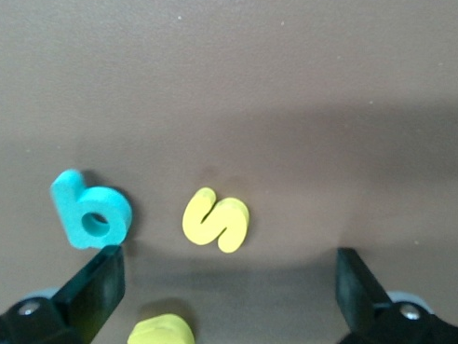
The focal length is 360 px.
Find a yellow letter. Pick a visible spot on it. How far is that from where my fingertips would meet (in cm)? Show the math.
Where the fingertips would meet: at (233, 253), depth ≈ 16.4 cm
Yellow letter: at (208, 222), depth ≈ 13.7 cm
Forward = object depth − fingertip depth = 13.7 − 16.4 = -2.7 cm
Right of the fingertips ≈ -0.8 cm
Down from the fingertips ≈ -2.2 cm
Straight-line distance = √(forward² + right² + down²) = √((-2.7)² + (-0.8)² + (-2.2)²) = 3.6 cm
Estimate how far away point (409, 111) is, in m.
0.13
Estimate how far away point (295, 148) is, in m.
0.13
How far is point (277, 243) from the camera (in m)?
0.14
